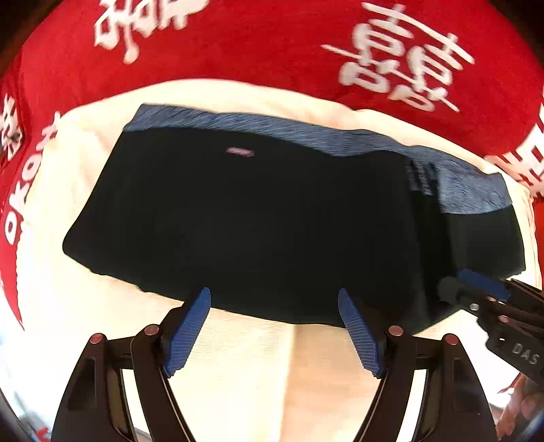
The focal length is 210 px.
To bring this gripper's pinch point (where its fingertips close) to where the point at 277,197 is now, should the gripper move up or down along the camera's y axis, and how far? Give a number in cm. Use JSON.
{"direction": "up", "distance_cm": 6.5}

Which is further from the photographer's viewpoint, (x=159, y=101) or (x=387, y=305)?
(x=159, y=101)

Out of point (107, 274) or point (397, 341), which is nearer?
point (397, 341)

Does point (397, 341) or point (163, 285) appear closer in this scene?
point (397, 341)

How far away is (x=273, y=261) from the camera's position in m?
0.166

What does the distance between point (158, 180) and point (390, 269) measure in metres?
0.217

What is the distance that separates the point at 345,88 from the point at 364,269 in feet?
0.727

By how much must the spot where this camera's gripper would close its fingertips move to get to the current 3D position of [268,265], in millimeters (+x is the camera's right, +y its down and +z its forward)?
(-4, -9, 34)

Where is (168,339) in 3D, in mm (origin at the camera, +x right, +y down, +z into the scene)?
(-40, 41, 65)

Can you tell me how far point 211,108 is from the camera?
0.204 meters

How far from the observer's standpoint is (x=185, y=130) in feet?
0.547

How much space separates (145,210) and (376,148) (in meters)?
0.229

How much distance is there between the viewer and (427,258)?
160 mm

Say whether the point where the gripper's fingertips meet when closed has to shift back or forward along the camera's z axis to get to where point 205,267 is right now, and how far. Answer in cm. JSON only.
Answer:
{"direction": "forward", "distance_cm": 2.5}

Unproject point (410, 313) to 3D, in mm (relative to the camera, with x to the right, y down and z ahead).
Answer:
(123, 74, 149)

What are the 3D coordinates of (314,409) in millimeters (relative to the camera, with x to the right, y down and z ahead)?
(39, 171, 144)

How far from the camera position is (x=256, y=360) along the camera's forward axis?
0.518ft

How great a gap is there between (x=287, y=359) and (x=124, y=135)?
0.275m

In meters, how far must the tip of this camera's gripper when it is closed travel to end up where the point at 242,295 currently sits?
0.037

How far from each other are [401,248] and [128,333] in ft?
0.892

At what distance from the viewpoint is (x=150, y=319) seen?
154 millimetres

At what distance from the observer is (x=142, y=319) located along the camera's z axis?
153 millimetres

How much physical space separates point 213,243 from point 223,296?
0.042 metres

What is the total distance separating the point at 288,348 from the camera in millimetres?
163

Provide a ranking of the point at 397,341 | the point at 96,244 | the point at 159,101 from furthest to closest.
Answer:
the point at 159,101 → the point at 96,244 → the point at 397,341

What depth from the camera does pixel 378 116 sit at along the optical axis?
21.5 cm

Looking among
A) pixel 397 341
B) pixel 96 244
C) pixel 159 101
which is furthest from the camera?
pixel 159 101
